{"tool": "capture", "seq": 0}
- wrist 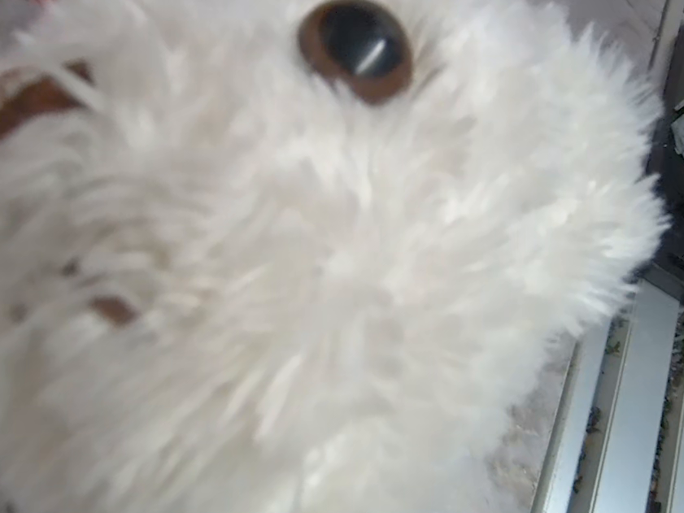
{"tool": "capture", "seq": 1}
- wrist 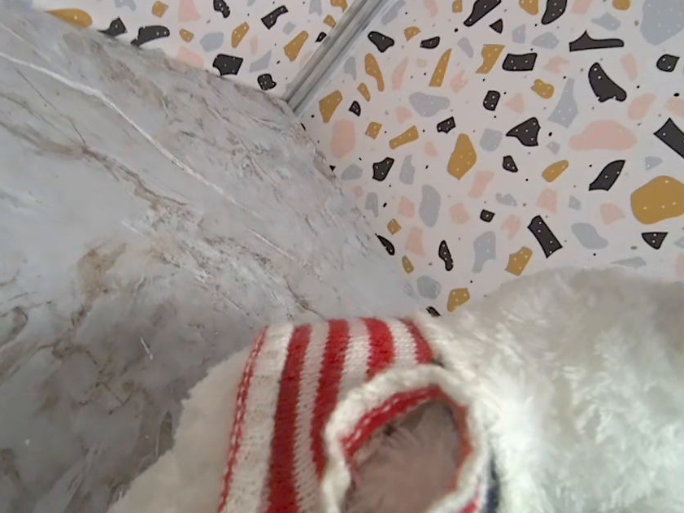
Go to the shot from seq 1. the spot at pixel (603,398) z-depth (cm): 16.9
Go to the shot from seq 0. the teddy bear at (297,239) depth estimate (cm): 5.7
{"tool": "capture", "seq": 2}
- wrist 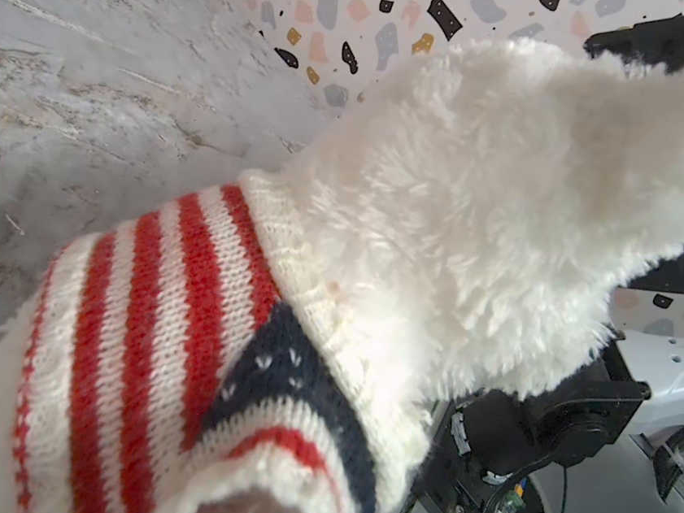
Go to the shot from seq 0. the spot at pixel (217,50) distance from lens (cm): 5.9
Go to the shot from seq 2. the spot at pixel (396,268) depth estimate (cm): 13.4
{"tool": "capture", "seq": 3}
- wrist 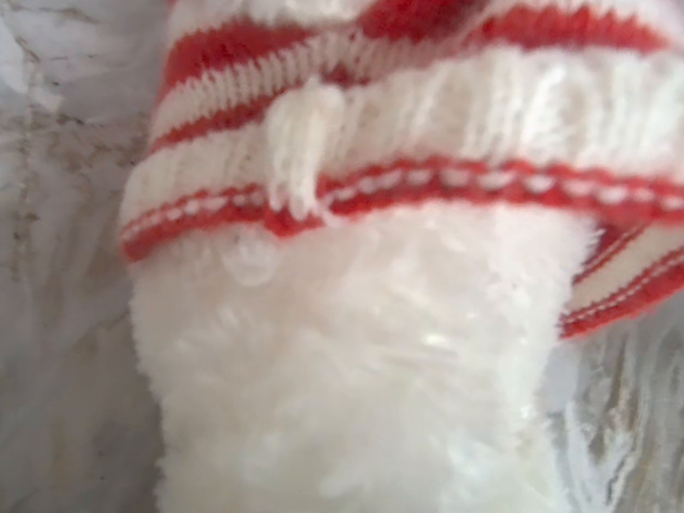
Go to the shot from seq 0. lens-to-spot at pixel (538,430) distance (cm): 24.1
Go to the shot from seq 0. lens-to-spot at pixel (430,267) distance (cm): 6.4
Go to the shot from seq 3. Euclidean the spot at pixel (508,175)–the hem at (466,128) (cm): 0.8
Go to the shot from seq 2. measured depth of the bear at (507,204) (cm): 13.5
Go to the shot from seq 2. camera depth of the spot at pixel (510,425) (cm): 47.9
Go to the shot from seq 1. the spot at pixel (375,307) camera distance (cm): 68.5
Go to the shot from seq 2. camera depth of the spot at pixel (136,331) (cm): 11.1
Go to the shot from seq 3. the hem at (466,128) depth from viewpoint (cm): 7.5
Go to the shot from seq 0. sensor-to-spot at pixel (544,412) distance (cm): 24.6
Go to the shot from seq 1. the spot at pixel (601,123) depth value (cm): 78.4
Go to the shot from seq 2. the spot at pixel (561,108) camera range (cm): 13.5
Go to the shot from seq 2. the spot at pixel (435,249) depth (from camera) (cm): 13.5
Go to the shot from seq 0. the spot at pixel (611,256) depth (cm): 7.9
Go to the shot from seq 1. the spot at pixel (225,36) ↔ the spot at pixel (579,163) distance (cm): 52.4
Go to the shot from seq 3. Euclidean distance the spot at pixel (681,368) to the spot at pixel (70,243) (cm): 31.3
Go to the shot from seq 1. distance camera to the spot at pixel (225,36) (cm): 78.6
